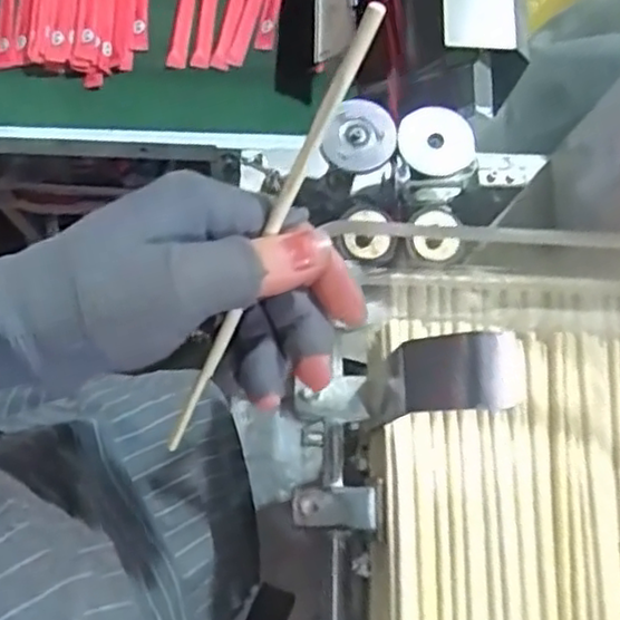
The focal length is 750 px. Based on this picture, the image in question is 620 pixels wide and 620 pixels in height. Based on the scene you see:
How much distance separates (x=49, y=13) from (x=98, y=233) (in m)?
0.861

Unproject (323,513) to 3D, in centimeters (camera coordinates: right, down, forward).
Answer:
(0.6, 9.6, 35.7)

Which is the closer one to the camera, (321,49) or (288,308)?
(288,308)

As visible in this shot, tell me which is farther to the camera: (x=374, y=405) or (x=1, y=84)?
(x=1, y=84)

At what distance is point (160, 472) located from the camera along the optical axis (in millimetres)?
412

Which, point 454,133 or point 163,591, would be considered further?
point 454,133

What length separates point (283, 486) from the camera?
0.860 metres

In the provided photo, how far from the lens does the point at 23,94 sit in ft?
3.164

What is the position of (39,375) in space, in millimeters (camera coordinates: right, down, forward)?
(-91, 22, 246)

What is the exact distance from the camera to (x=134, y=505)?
1.286ft

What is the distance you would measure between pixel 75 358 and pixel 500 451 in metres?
0.219

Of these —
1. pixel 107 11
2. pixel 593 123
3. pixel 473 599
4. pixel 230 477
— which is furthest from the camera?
pixel 107 11

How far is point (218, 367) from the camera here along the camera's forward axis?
29.4cm

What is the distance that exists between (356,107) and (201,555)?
0.569 meters

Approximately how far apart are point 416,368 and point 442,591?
122 mm

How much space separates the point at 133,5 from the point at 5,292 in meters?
0.858

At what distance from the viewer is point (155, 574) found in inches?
14.58

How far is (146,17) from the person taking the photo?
39.15 inches

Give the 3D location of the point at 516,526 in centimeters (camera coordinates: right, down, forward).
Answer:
(9.9, 10.4, 36.9)

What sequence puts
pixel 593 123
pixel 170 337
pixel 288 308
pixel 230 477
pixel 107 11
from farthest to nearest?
1. pixel 107 11
2. pixel 593 123
3. pixel 230 477
4. pixel 288 308
5. pixel 170 337

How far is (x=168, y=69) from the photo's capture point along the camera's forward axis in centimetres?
99.2

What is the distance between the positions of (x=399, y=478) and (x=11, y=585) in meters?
0.195

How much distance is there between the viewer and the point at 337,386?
375 mm
